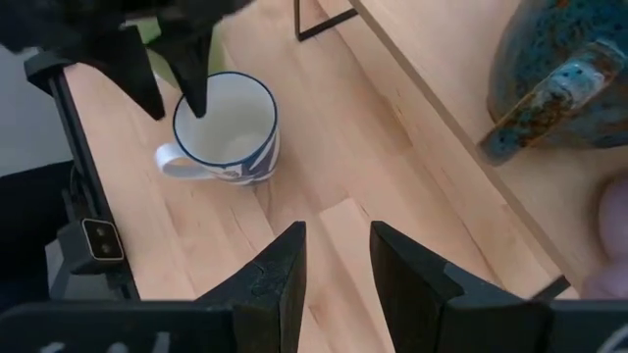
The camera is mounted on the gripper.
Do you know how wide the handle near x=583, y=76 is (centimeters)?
1.5 centimeters or so.
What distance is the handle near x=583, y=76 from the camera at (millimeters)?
107 millimeters, roughly.
